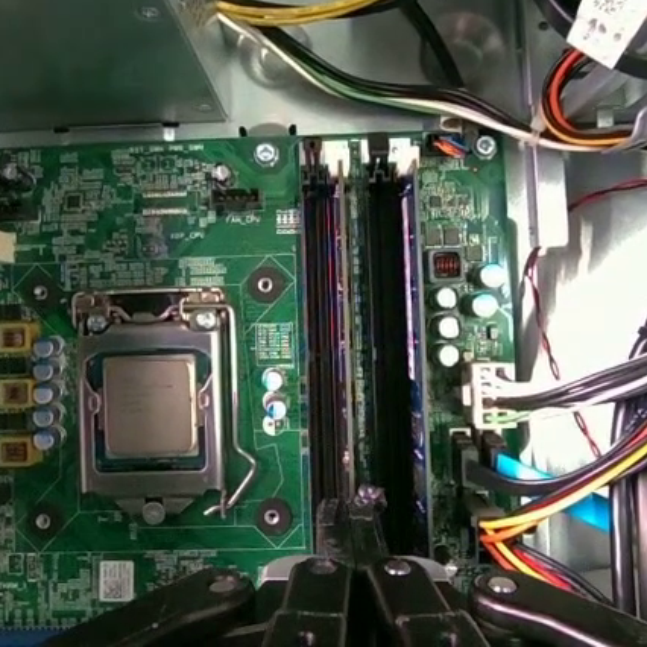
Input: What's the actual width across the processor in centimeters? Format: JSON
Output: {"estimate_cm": 3.0}
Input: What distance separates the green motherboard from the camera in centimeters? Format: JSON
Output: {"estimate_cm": 20.1}
